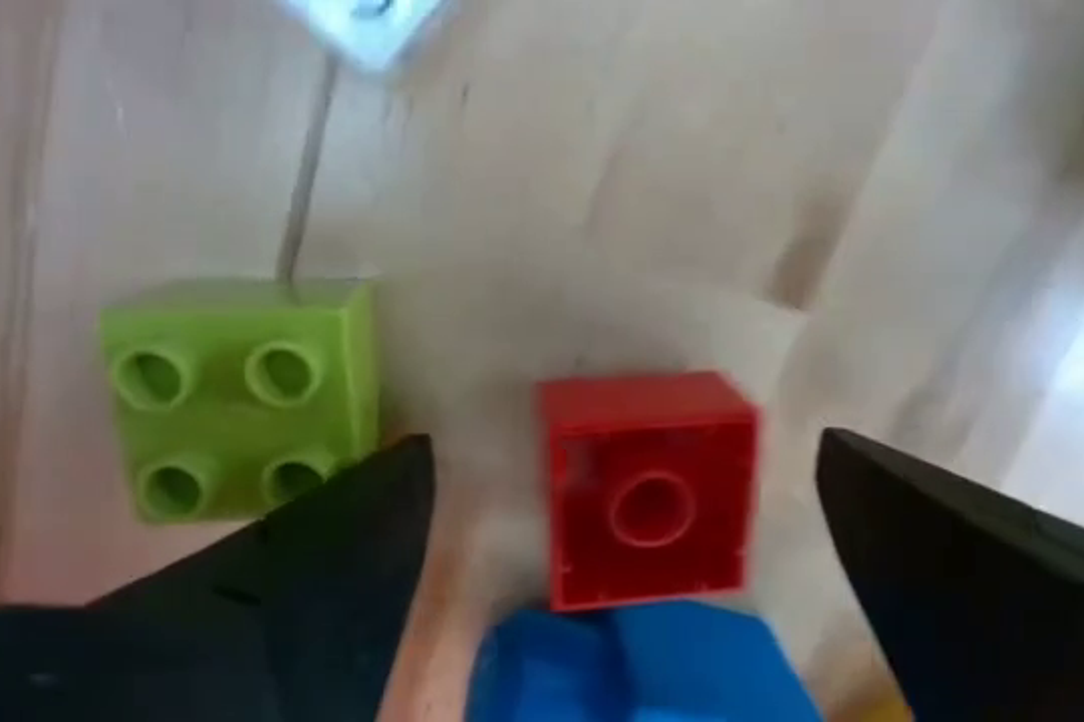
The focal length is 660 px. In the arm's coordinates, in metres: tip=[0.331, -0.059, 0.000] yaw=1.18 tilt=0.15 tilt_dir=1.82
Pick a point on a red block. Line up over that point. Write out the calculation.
Red block: at (651, 434)
Where the gripper would land: (641, 468)
Offset right in the image ≈ -0.001 m
Offset up in the image ≈ 0.009 m
Image right, in the arm's axes = (cos(yaw), sin(yaw)) = (cos(1.18), sin(1.18)) = (0.381, 0.925)
Image up, in the arm's axes = (-sin(yaw), cos(yaw)) = (-0.925, 0.381)
Move = offset right × image right + offset up × image up = -0.001 × (0.381, 0.925) + 0.009 × (-0.925, 0.381) = (-0.009, 0.003) m
New position = tip + move = (0.331, -0.059) + (-0.009, 0.003) = (0.322, -0.056) m
Length of the move = √((-0.009)² + 0.003²) = 0.009 m
Lined up to begin with (within 0.02 m)? 0.009 < 0.02, so yes
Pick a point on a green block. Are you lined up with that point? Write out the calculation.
Green block: at (241, 359)
Where the gripper would land: (641, 468)
Offset right in the image ≈ -0.057 m
Offset up in the image ≈ 0.023 m
Image right, in the arm's axes = (cos(yaw), sin(yaw)) = (cos(1.18), sin(1.18)) = (0.381, 0.925)
Image up, in the arm's axes = (-sin(yaw), cos(yaw)) = (-0.925, 0.381)
Move = offset right × image right + offset up × image up = -0.057 × (0.381, 0.925) + 0.023 × (-0.925, 0.381) = (-0.043, -0.044) m
New position = tip + move = (0.331, -0.059) + (-0.043, -0.044) = (0.288, -0.103) m
Length of the move = √((-0.043)² + (-0.044)²) = 0.062 m
Lined up (within 0.02 m)? 0.062 ≥ 0.02, so no
